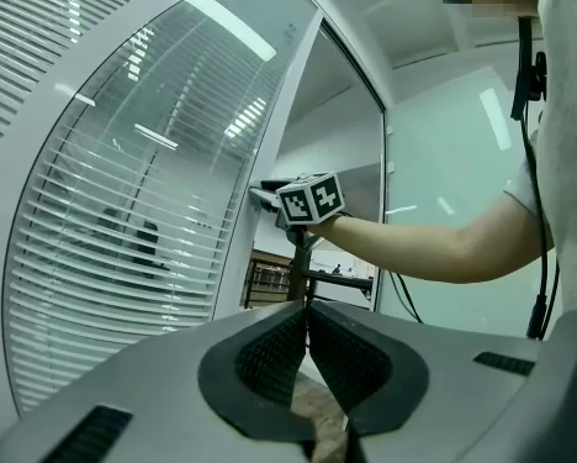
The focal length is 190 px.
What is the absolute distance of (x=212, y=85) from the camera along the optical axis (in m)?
0.36

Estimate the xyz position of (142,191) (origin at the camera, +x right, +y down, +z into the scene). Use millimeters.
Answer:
(-272, -67, 297)

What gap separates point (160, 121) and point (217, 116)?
0.420 ft

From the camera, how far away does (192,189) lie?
35.9 centimetres

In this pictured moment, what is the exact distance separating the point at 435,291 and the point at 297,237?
820 millimetres

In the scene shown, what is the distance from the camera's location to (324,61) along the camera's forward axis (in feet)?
5.98

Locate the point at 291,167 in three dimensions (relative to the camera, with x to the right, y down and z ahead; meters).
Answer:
(0.037, -0.940, 2.625)

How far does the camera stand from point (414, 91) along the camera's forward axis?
4.646ft

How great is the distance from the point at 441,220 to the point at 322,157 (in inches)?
67.98

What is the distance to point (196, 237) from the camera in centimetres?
36.8

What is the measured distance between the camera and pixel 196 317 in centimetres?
35.9

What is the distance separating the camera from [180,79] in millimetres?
306

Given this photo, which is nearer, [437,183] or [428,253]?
[428,253]

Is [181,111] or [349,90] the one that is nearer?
[181,111]

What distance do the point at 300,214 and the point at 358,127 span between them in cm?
212.2

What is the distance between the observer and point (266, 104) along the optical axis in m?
0.45

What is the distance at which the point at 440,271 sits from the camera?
0.21m

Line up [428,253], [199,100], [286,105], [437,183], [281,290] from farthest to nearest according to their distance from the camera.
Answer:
[281,290] → [437,183] → [286,105] → [199,100] → [428,253]

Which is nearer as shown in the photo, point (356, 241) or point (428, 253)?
point (428, 253)

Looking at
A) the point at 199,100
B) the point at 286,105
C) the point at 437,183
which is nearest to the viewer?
the point at 199,100

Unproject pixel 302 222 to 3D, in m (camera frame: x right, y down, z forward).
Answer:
(0.023, -0.014, 0.302)

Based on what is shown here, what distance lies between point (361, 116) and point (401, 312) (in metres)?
2.10

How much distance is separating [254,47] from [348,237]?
0.61 m
